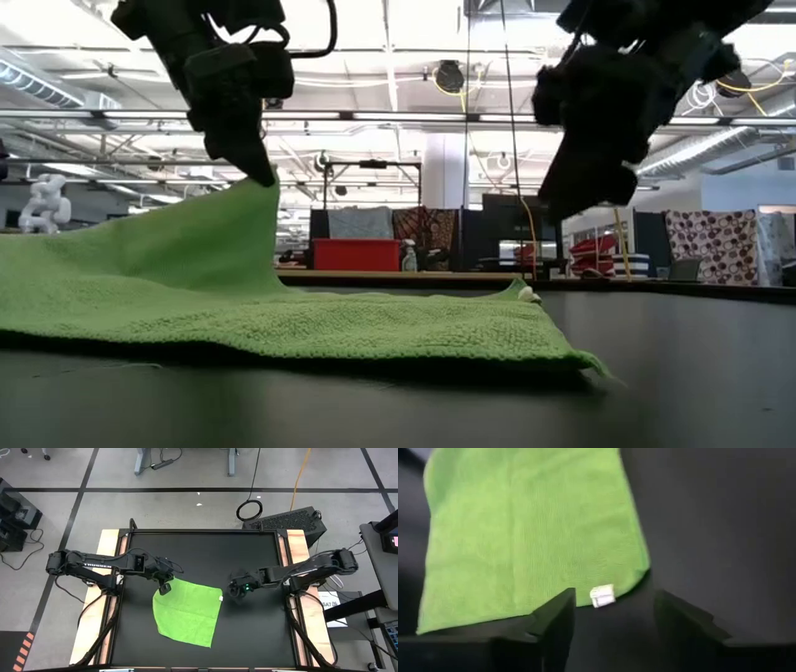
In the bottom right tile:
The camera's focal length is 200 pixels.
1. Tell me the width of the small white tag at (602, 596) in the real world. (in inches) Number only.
1
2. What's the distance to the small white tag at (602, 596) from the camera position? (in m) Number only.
0.20
